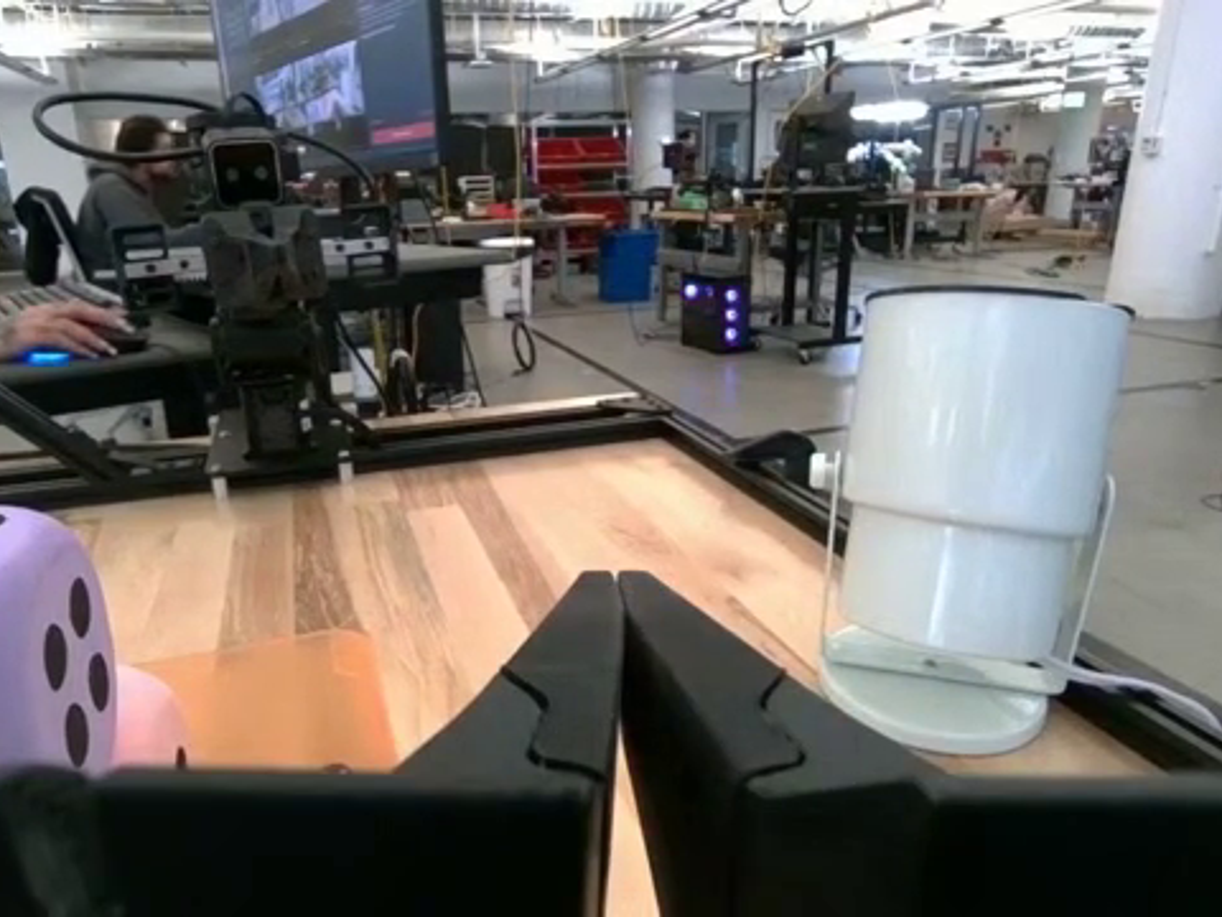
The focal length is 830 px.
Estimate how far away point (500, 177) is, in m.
5.383
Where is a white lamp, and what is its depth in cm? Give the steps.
Pixel: (971, 475)
Endpoints: (940, 749), (983, 288)
Span in pixels = sqrt((983 - 940)**2 + (749 - 288)**2) = 463 px
Real span ~ 20.1 cm
Distance from the camera = focal length * real span / span in pixels = 830 * 20.1 / 463 = 36.0 cm
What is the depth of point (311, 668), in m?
0.448
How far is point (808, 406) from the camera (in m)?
3.813
